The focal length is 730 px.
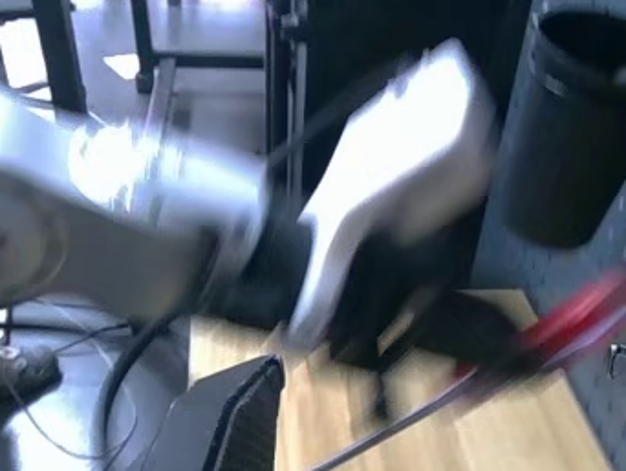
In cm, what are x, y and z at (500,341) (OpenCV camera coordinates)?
(7.5, 4.2, 28.0)

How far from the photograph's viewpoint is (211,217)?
0.25 m

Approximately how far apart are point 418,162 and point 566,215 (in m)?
0.20

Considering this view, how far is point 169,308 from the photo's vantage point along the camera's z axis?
25.7cm

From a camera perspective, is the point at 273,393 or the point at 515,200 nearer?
the point at 273,393

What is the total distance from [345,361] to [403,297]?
33 millimetres

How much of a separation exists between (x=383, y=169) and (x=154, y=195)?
75 mm

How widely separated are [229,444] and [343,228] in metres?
0.17

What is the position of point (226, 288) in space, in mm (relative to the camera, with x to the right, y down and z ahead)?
(-29, 19, 251)

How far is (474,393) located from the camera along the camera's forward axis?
0.958ft

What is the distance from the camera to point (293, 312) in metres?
0.25

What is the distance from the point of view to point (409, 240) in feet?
0.82

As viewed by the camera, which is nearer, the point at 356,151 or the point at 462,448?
the point at 356,151

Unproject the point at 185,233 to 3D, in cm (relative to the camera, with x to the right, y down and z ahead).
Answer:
(-4.1, 0.0, 24.4)

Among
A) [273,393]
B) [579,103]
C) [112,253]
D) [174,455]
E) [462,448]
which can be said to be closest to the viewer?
[174,455]

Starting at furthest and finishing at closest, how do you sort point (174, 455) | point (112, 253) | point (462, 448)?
point (462, 448) → point (112, 253) → point (174, 455)

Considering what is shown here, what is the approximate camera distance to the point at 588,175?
0.38 meters

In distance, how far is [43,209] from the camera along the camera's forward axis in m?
0.23

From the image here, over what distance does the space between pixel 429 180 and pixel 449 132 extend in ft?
0.06

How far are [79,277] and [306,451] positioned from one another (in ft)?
0.87

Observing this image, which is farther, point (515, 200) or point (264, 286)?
point (515, 200)

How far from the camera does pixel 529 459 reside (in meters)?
0.46

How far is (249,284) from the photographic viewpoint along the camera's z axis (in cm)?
25.1
